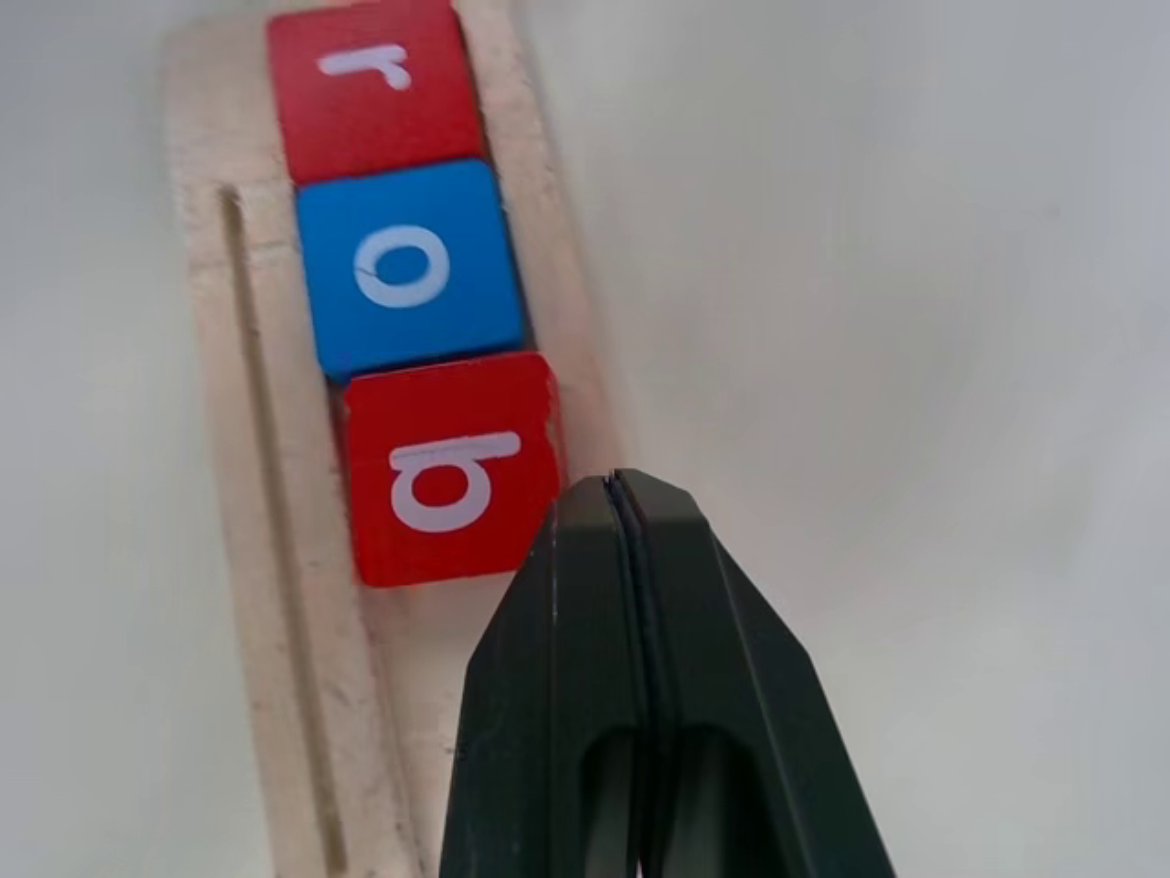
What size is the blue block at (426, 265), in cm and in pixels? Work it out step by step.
Physical size: about 3.2 cm
Edge pixels: (307, 286), (509, 252)
Apparent size = sqrt((509 - 307)^2 + (286 - 252)^2) = 205 px
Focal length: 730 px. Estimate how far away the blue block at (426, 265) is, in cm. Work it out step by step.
Depth = focal length * physical size / apparent size = 730 * 3.2 / 205 = 11.4 cm
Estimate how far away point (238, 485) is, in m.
0.110
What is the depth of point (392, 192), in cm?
11.4
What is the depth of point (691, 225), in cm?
12.3
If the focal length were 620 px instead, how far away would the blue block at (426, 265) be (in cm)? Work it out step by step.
Depth = focal length * physical size / apparent size = 620 * 3.2 / 205 = 9.7 cm
